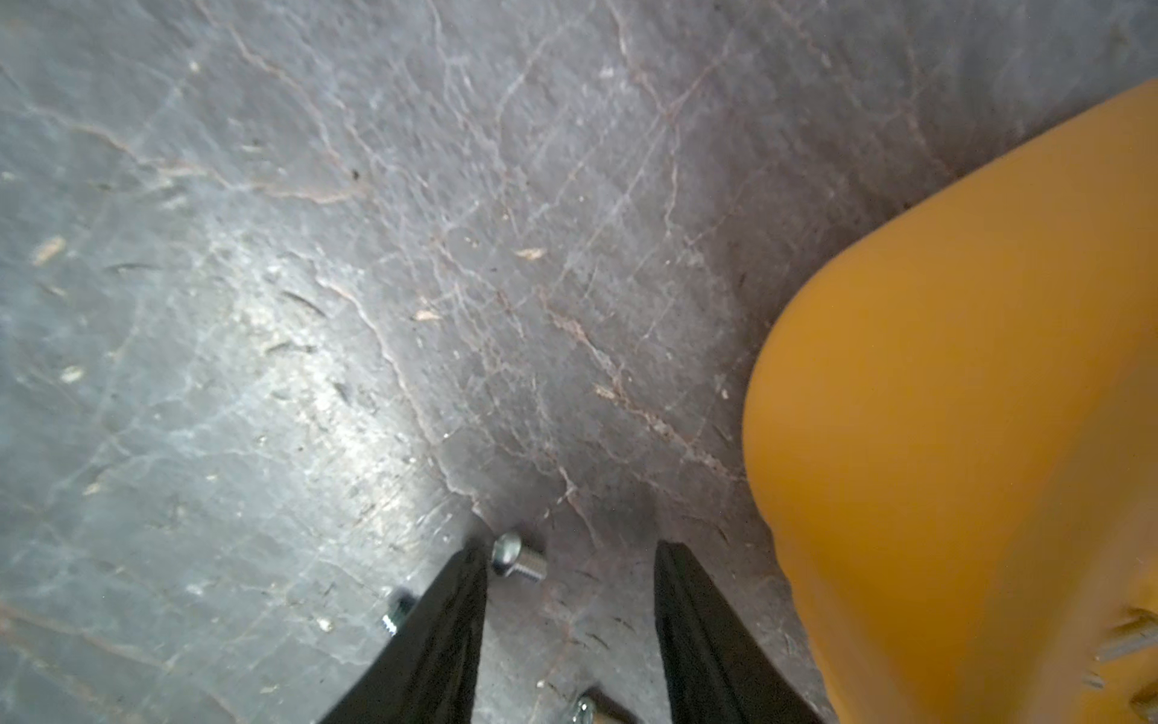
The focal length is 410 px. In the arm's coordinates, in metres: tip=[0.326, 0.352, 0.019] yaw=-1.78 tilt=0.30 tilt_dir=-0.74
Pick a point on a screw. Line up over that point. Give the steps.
Screw: pixel (512, 559)
Spot straight below the gripper: (569, 561)
Offset right in the image ≈ -0.014 m
Offset up in the image ≈ 0.002 m
Image right, in the arm's axes = (cos(yaw), sin(yaw)) = (cos(-1.78), sin(-1.78)) = (-0.208, -0.978)
Image up, in the arm's axes = (-sin(yaw), cos(yaw)) = (0.978, -0.208)
Move = offset right × image right + offset up × image up = -0.014 × (-0.208, -0.978) + 0.002 × (0.978, -0.208) = (0.005, 0.013) m
Target = tip + move = (0.326, 0.352) + (0.005, 0.013) = (0.331, 0.365) m
Distance to move = √(0.005² + 0.013²) = 0.014 m
Already lined up (within 0.02 m)? 0.014 < 0.02, so yes
